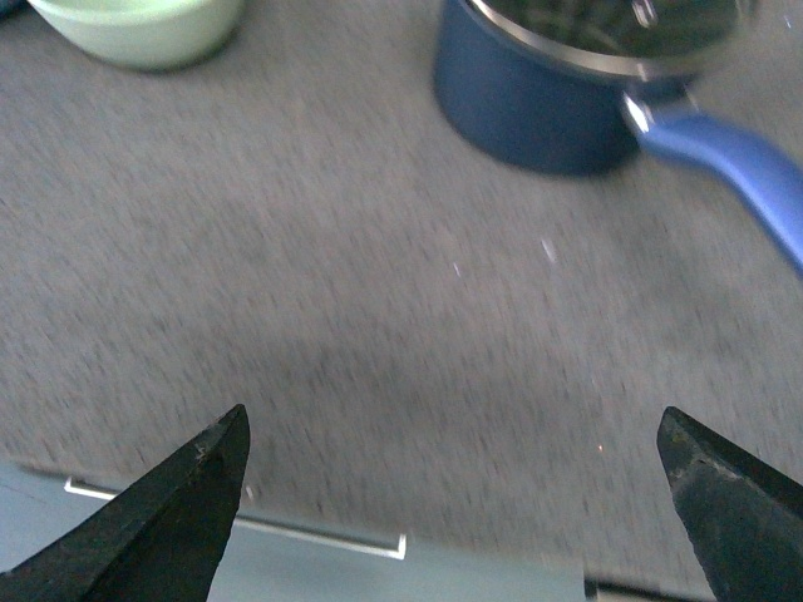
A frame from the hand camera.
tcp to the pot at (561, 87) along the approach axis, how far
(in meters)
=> Close to 0.200 meters.
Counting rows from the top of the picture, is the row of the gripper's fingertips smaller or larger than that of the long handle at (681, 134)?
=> The row number is larger for the gripper's fingertips.
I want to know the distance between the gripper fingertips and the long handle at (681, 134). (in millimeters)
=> Distance is 193 millimeters.
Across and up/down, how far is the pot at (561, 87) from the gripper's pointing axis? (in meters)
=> It's 0.073 meters right and 0.040 meters up in the gripper's frame.
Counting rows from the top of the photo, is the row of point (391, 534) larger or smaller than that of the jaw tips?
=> The row number is larger for point (391, 534).
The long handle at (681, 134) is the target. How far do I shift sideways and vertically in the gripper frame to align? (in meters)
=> You'd move 0.115 meters right and 0.026 meters up.
